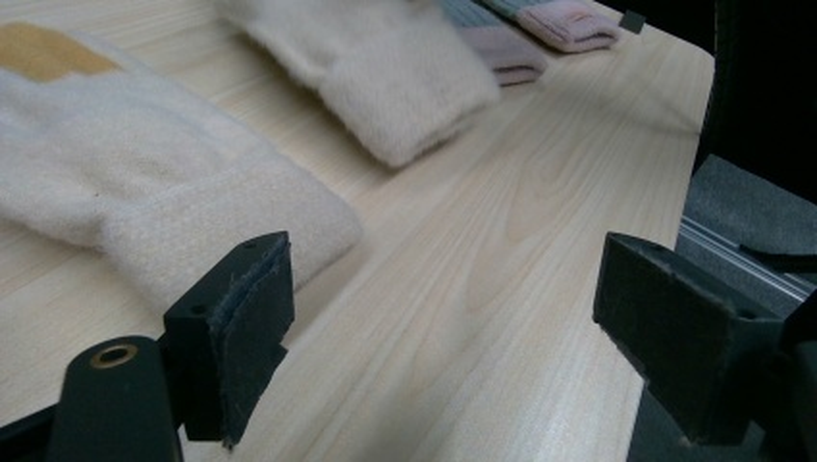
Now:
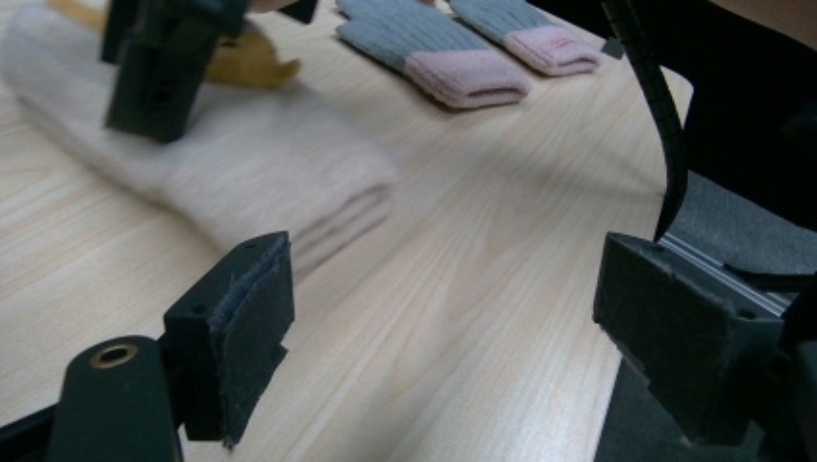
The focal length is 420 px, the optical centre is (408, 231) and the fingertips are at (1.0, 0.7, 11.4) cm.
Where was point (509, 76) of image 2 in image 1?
[524, 53]
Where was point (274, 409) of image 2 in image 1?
[289, 410]
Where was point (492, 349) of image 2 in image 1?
[515, 343]
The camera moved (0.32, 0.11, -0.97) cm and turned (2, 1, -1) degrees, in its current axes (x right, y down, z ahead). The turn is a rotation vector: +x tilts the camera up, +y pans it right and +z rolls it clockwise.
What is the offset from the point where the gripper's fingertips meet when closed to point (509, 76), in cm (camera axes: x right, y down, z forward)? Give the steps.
Same point in image 1: (524, 53)
Lens distortion: small
With the camera's turn undone = (524, 53) rotated by (-2, -1, 1) degrees = (517, 73)
Shift in x = 517 - 509 = 8 px, too small to triangulate
Estimated depth: about 28.0 cm
Right of the camera = (x - centre x) * depth / focal length = (509 - 408) * 28.0 / 420 = 6.7 cm
Down from the camera = (y - centre y) * depth / focal length = (76 - 231) * 28.0 / 420 = -10.3 cm
From the fingertips = (right, down, depth) - fingertips = (6.7, -10.3, 28.0) - (1.0, 0.7, 11.4) = (5.7, -11.0, 16.6) cm
Would closing now pinch that exact spot? no
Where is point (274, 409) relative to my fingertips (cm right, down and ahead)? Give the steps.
Same point in image 1: (289, 410)
Lens distortion: small
With the camera's turn undone = (289, 410) rotated by (-2, -1, 1) degrees = (276, 426)
Shift in y = 426 - 409 = 17 px
Pixels from centre = 426 - 231 = 195 px
Depth = (focal length * move down - pixels from centre * move ahead) / shift = (420 * 0.11 - 195 * (-0.97)) / 17 = (46.2 - (-189.15)) / 17 = 235.35 / 17 = 13.8 cm
Right of the camera = (x - centre x) * depth / focal length = (274 - 408) * 13.8 / 420 = -4.4 cm
Down from the camera = (y - centre y) * depth / focal length = (409 - 231) * 13.8 / 420 = 5.8 cm
From the fingertips = (right, down, depth) - fingertips = (-4.4, 5.8, 13.8) - (1.0, 0.7, 11.4) = (-5.4, 5.1, 2.4) cm
Would closing now pinch that exact spot? no
